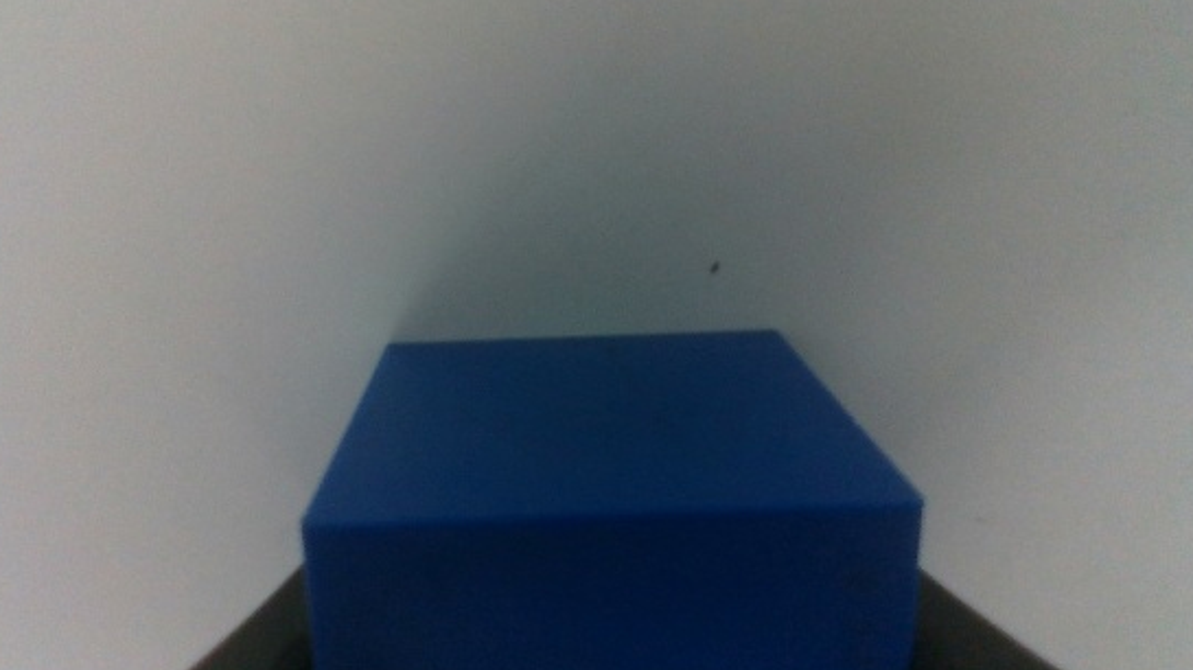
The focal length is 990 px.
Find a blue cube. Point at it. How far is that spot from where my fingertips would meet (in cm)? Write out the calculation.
Where the fingertips would meet: pixel (595, 611), depth ≈ 11.9 cm
Blue cube: pixel (614, 520), depth ≈ 8.5 cm
Forward = object depth - fingertip depth = 8.5 - 11.9 = -3.4 cm
Right of the fingertips ≈ 0.0 cm
Down from the fingertips ≈ -1.7 cm
Distance = √(forward² + right² + down²) = √((-3.4)² + 0.0² + (-1.7)²) = 3.8 cm
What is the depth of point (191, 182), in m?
0.118
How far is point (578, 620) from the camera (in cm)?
8.7
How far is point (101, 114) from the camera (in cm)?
11.6
